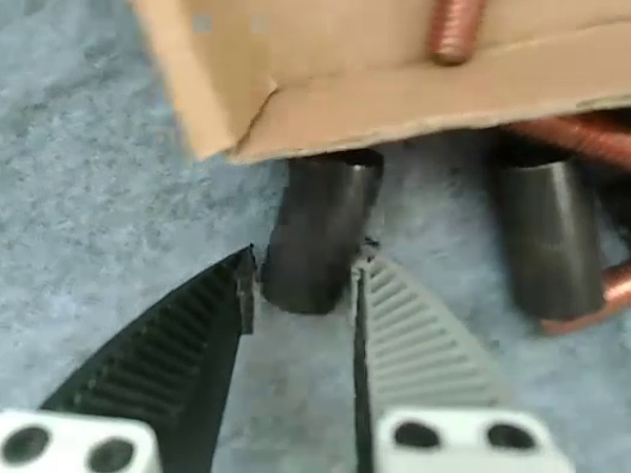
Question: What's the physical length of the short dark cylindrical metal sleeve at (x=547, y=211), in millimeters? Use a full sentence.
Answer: In the real world, the longest dimension of the short dark cylindrical metal sleeve at (x=547, y=211) is about 36 millimetres.

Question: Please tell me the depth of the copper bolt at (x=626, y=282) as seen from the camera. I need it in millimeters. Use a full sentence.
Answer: Seen from the camera, the copper bolt at (x=626, y=282) lies at a depth of 114 millimetres.

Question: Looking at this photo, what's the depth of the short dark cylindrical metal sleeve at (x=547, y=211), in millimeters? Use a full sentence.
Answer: The camera sees the short dark cylindrical metal sleeve at (x=547, y=211) at a depth of 106 millimetres.

